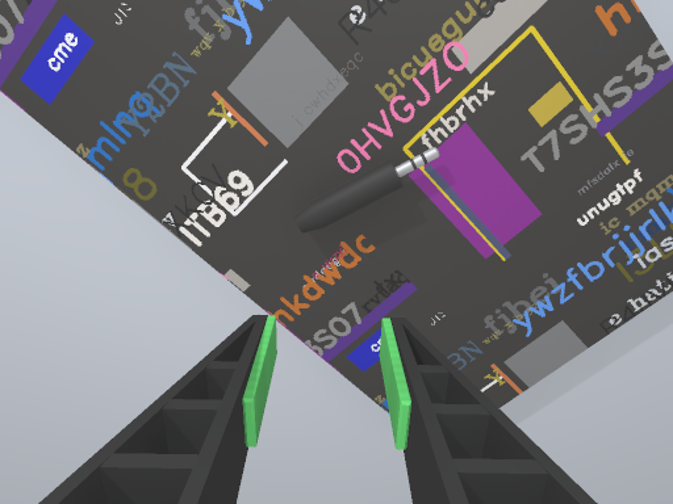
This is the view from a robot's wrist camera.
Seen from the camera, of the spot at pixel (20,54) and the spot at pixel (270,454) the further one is the spot at pixel (270,454).
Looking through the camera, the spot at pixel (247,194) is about 13.3 centimetres away.
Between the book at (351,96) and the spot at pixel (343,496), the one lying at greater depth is the spot at pixel (343,496).
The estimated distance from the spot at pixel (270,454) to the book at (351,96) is 16.1 centimetres.
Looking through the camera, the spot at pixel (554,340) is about 15.4 centimetres away.
